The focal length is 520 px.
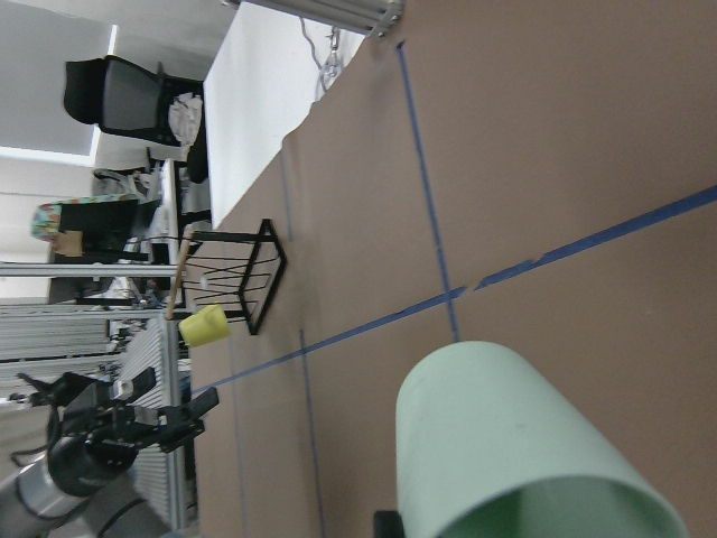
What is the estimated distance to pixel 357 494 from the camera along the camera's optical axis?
0.767 metres

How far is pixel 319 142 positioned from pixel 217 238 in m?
0.280

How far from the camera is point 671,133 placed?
38.8 cm

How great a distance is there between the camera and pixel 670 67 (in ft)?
1.273

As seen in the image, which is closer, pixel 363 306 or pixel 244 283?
pixel 363 306

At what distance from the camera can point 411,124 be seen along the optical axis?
659mm

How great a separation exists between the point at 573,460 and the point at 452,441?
34 millimetres

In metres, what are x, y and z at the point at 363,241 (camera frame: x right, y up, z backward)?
(0.005, 0.038, -0.759)

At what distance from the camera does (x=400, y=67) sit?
68.0 centimetres

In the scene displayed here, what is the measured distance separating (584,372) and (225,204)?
1.096 metres

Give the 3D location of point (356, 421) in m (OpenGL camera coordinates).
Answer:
(-0.005, -0.230, -0.772)

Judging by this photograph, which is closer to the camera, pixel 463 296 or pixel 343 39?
pixel 463 296

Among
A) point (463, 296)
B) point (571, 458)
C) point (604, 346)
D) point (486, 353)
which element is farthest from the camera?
point (463, 296)

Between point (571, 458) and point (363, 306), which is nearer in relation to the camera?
point (571, 458)

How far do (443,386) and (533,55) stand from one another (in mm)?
423

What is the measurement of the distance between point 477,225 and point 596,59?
193mm

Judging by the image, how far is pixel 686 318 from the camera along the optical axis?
1.245 feet

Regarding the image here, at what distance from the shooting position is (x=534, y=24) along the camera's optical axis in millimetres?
495

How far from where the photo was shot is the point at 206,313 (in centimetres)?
102.1

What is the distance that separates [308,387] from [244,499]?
0.457 metres

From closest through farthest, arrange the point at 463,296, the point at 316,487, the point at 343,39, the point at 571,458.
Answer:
the point at 571,458 → the point at 463,296 → the point at 343,39 → the point at 316,487

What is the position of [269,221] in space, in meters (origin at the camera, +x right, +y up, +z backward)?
(-0.185, 0.094, -1.060)

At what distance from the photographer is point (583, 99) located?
451mm
